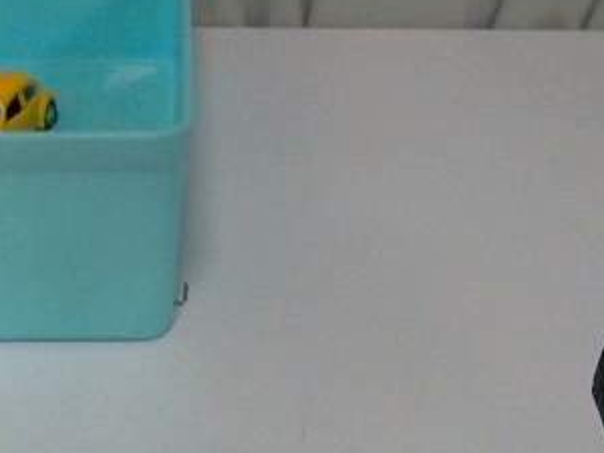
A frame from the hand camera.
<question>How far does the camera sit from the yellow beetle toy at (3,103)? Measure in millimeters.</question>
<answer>Approximately 463 mm.</answer>
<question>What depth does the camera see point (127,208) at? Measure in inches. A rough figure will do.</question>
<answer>Approximately 12 in.</answer>
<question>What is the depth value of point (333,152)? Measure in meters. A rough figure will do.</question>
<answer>Approximately 0.51 m.</answer>
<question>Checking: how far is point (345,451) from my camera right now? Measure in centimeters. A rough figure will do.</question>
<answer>Approximately 32 cm.</answer>
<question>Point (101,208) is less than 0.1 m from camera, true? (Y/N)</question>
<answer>N.</answer>
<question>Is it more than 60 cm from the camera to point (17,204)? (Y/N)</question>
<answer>N.</answer>
